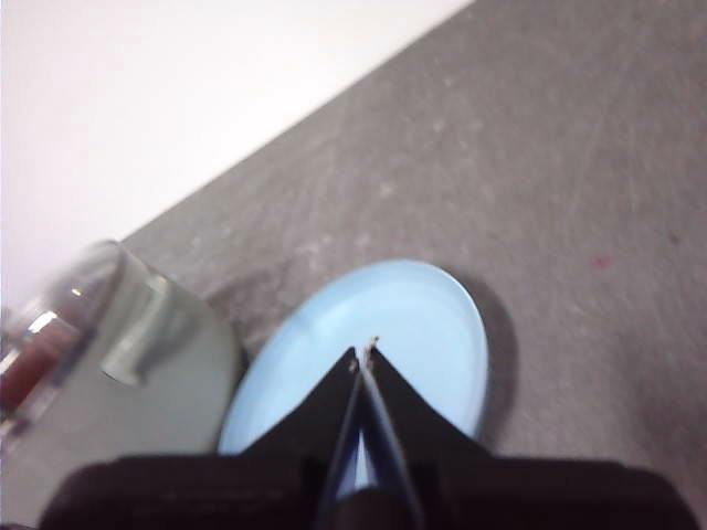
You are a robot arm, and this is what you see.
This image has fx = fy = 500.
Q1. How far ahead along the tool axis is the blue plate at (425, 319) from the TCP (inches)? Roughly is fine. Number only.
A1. 7

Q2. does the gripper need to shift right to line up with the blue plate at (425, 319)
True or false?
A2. True.

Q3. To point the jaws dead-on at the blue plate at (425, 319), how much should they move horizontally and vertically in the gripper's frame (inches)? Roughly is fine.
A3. 2 to the right, then 3 down

